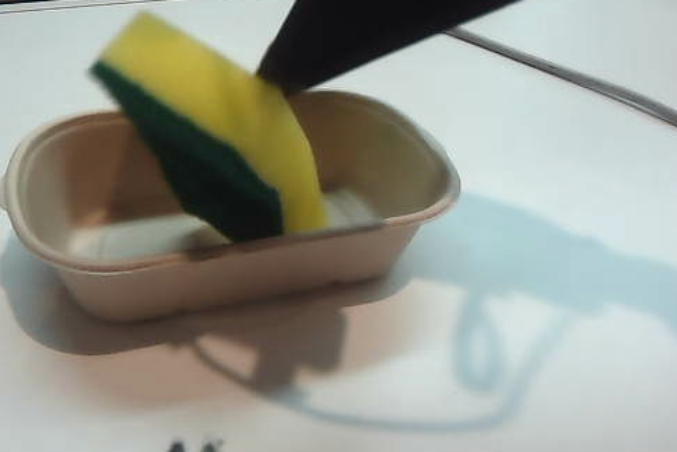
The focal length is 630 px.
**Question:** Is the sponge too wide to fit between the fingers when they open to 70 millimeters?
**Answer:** No

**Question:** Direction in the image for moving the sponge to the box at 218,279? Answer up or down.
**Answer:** Down

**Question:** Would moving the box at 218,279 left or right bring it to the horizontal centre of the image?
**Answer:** Right

